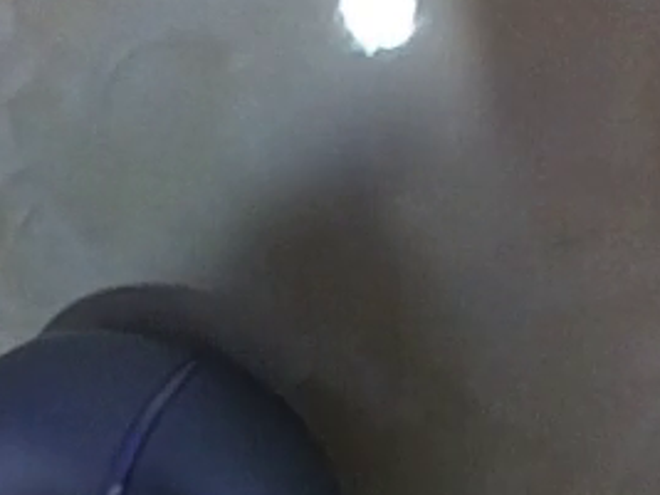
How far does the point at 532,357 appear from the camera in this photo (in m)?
0.083

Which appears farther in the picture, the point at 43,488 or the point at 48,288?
the point at 48,288

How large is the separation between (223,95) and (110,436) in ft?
0.112

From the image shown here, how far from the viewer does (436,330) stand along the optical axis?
84 mm

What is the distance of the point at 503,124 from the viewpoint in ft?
0.251

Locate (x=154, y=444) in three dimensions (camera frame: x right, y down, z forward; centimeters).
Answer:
(-1.5, 1.7, 7.0)

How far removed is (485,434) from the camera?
0.087 metres

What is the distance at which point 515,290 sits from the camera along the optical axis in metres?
0.081

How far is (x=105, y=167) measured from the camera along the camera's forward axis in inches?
3.37

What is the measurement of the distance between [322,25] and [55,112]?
0.097ft

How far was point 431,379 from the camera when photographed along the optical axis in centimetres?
8.6

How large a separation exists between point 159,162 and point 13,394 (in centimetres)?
2.7

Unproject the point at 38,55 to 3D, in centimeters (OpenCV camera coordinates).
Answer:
(-3.0, -2.1, 8.3)

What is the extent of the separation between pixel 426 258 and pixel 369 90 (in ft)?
0.056

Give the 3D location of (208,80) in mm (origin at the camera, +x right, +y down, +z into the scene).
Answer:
(-12, -16, 81)

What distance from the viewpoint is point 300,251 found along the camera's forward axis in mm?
84

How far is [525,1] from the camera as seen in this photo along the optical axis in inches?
2.86

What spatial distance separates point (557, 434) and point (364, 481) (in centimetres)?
2.2

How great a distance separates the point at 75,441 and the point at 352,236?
1.29 inches
